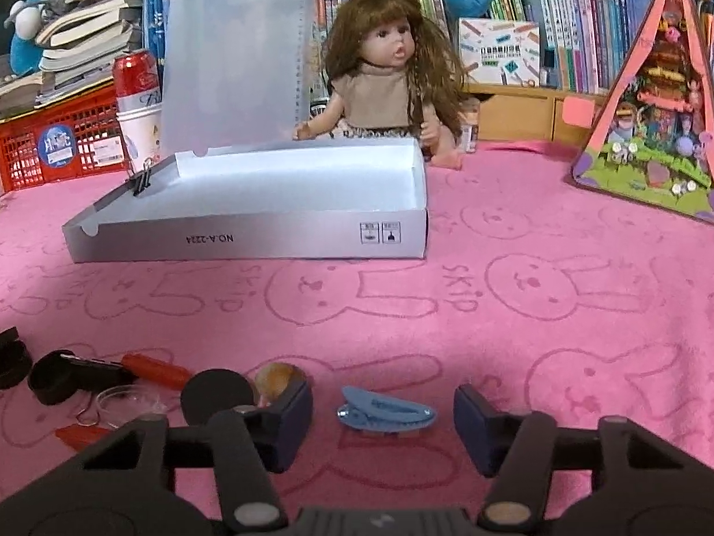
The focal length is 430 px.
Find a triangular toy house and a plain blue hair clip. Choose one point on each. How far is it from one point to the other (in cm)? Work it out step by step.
Triangular toy house: pixel (661, 121), depth: about 35.6 cm
Plain blue hair clip: pixel (386, 416), depth: about 16.2 cm
Offset in the image plane: about 36.2 cm
Depth offset = 35.6 - 16.2 = 19.4 cm
Total distance = sqrt(offset in the image plane^2 + depth offset^2) = sqrt(36.2^2 + 19.4^2) = 41.1 cm
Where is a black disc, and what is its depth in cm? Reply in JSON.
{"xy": [219, 396], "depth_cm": 17.2}
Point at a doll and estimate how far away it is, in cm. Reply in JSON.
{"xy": [389, 75], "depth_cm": 47.4}
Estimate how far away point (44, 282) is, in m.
0.27
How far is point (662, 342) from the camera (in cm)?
20.5
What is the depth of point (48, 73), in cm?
47.1
